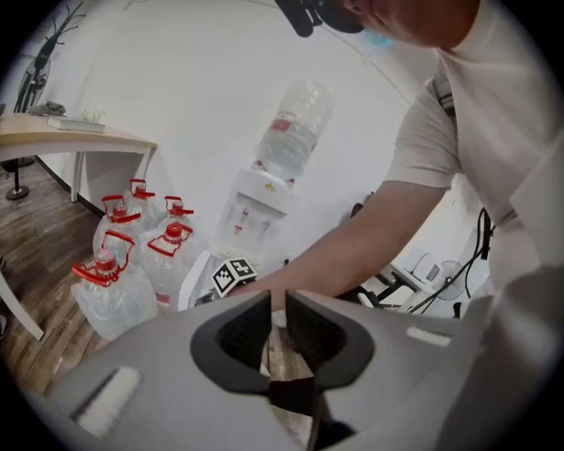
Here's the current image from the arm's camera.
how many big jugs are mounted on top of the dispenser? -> Just one
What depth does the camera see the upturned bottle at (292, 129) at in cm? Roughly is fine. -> 54
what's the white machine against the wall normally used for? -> Dispensing drinking water
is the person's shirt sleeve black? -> No, the sleeve is white.
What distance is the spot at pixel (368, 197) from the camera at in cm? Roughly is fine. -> 103
